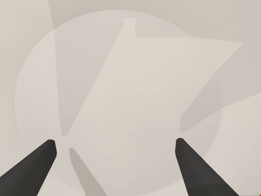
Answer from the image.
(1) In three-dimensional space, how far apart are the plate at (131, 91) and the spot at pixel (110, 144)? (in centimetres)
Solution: They're about 4.4 centimeters apart.
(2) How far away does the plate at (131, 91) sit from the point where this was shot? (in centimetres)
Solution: I'd say 12.1 centimeters.
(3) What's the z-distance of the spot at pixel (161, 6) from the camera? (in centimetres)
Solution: 10.1 centimeters or so.
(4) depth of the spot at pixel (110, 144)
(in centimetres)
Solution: 13.5 centimeters.
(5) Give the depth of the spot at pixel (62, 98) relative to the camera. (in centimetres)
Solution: 12.1 centimeters, roughly.
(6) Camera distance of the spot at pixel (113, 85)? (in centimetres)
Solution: I'd estimate 11.9 centimeters.
